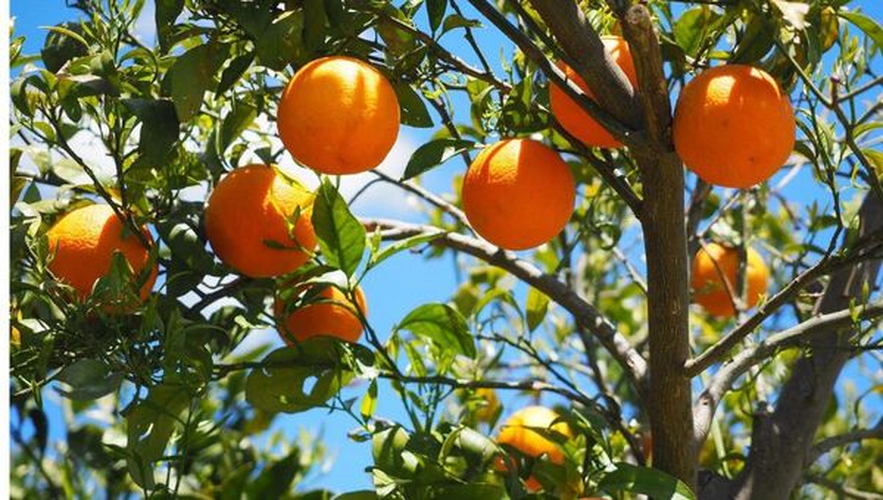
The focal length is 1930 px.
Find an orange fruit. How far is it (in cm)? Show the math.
Pixel: (733, 125)
Opposite edges: (696, 75), (771, 175)
Apparent span = √((771 − 696)² + (175 − 75)²) = 125 px
Actual span ≈ 7.3 cm
Distance from the camera = focal length × actual span / apparent span = 1930 × 7.3 / 125 = 112.7 cm
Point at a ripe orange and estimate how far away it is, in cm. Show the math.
Pixel: (339, 116)
Opposite edges: (278, 106), (398, 125)
Apparent span = √((398 − 278)² + (125 − 106)²) = 121 px
Actual span ≈ 7.2 cm
Distance from the camera = focal length × actual span / apparent span = 1930 × 7.2 / 121 = 114.8 cm
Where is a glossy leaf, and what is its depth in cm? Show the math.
Pixel: (337, 230)
Opposite edges: (323, 184), (352, 274)
Apparent span = √((352 − 323)² + (274 − 184)²) = 95 px
Actual span ≈ 6.0 cm
Distance from the camera = focal length × actual span / apparent span = 1930 × 6.0 / 95 = 121.9 cm
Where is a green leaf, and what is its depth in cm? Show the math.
Pixel: (295, 377)
Opposite edges: (246, 397), (339, 361)
Apparent span = √((339 − 246)² + (397 − 361)²) = 100 px
Actual span ≈ 6.7 cm
Distance from the camera = focal length × actual span / apparent span = 1930 × 6.7 / 100 = 129.3 cm
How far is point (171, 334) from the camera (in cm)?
119.2
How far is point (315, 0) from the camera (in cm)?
116.3
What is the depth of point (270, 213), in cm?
127.4
